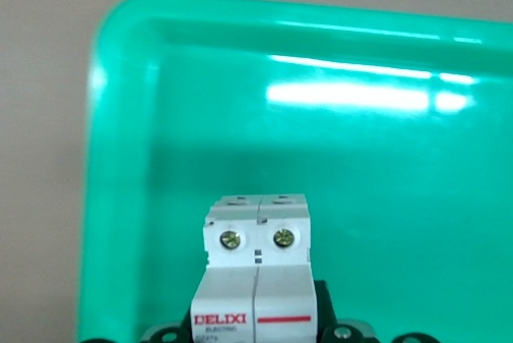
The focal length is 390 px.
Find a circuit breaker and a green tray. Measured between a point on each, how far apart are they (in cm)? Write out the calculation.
Circuit breaker: pixel (254, 301), depth ≈ 11.6 cm
Green tray: pixel (444, 146), depth ≈ 24.9 cm
Difference in the image plane ≈ 11.9 cm
Depth difference = 24.9 - 11.6 = 13.3 cm
Total distance = sqrt(difference in the image plane^2 + depth difference^2) = sqrt(11.9^2 + 13.3^2) = 17.8 cm
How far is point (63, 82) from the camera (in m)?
0.26
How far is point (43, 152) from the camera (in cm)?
26.4
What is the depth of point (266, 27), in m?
0.23
